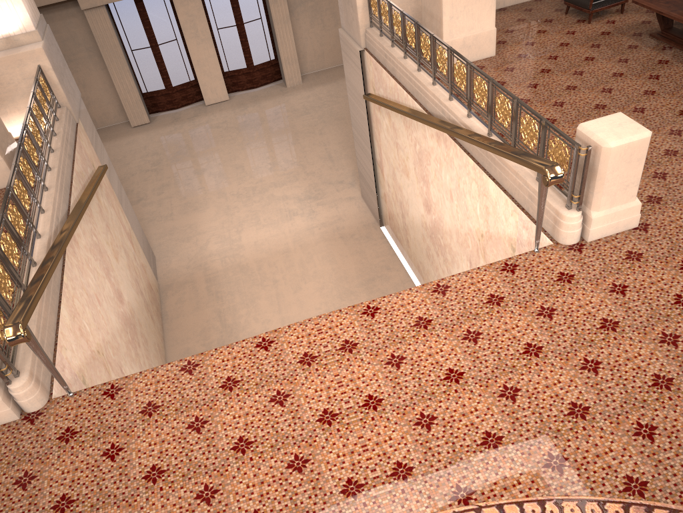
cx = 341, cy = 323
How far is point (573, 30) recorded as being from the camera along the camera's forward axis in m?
7.56

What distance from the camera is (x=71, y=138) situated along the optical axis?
720 centimetres

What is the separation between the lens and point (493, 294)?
4360 mm

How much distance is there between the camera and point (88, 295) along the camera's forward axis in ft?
19.2

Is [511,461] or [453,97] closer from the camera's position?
[511,461]

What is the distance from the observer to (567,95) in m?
6.36

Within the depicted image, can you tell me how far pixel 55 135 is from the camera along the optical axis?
691 centimetres

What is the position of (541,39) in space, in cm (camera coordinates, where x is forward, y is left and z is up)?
(749, -255, 362)

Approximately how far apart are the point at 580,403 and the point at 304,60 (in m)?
14.0

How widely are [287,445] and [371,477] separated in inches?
23.2

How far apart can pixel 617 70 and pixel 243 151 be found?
27.1 ft

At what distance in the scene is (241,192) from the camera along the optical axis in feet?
38.4

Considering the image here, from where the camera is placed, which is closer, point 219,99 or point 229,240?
point 229,240

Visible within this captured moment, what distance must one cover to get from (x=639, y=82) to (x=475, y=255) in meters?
2.55

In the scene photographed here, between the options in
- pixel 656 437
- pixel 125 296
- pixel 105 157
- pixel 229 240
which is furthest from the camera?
pixel 229 240

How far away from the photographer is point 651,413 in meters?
3.46

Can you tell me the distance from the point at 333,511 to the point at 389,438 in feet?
1.87

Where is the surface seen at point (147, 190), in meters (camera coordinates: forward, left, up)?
(12.28, 4.06, 2.78)

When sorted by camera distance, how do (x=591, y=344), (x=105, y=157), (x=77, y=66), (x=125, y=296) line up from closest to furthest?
1. (x=591, y=344)
2. (x=125, y=296)
3. (x=105, y=157)
4. (x=77, y=66)

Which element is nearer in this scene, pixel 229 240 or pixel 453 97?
pixel 453 97

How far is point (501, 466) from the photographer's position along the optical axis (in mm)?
3357

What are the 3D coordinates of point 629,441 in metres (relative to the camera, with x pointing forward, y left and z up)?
(3.36, -1.65, -0.67)

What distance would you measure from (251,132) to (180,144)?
5.47ft
